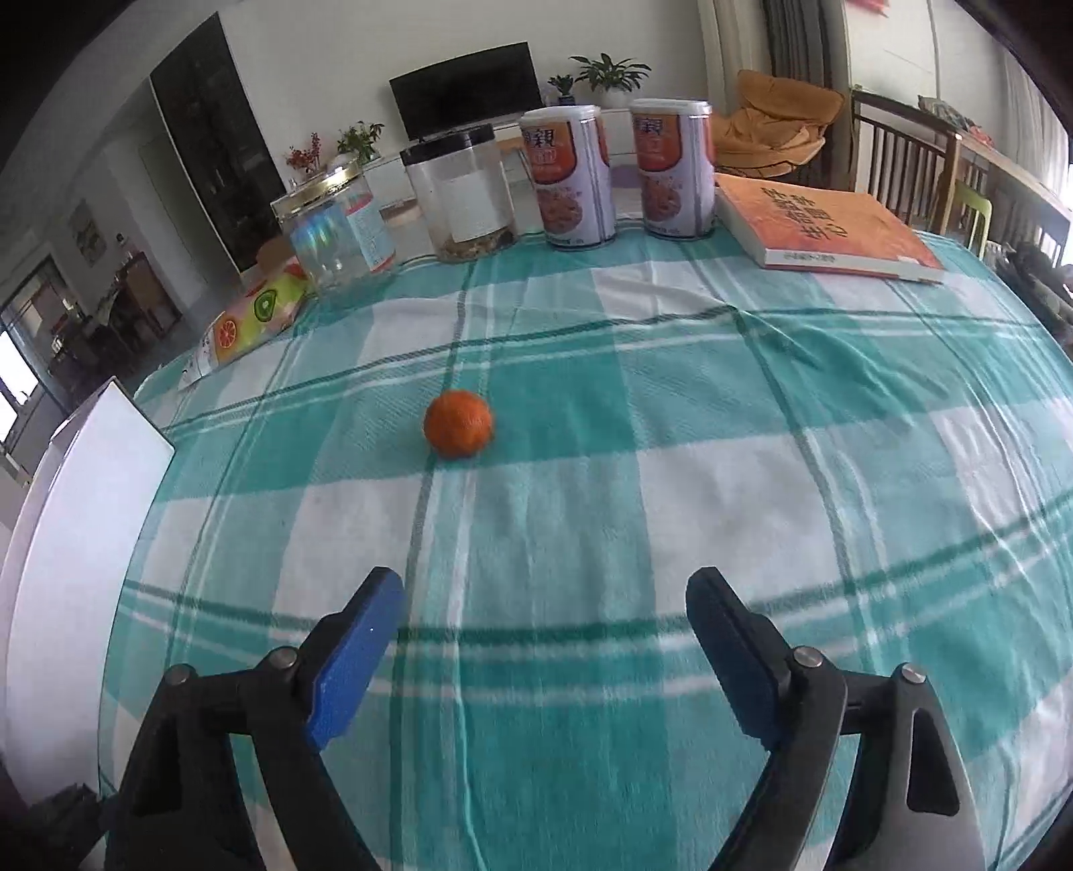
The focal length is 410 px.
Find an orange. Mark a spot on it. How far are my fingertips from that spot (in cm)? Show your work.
Where the fingertips would meet: pixel (546, 574), depth ~ 12.9 cm
Orange: pixel (460, 423), depth ~ 18.1 cm
Ahead = object depth - fingertip depth = 18.1 - 12.9 = 5.2 cm
Right of the fingertips ~ -3.8 cm
Down from the fingertips ~ -5.3 cm
Straight-line distance = sqrt(ahead**2 + right**2 + down**2) = sqrt(5.2**2 + (-3.8)**2 + (-5.3)**2) = 8.3 cm
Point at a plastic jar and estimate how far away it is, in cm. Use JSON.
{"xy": [463, 200], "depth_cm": 28.9}
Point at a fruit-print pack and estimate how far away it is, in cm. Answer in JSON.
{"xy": [258, 314], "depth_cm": 32.2}
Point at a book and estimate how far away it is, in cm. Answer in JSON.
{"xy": [832, 227], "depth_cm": 23.9}
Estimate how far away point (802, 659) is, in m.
0.064
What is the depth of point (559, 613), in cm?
14.3
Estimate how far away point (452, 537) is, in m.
0.170
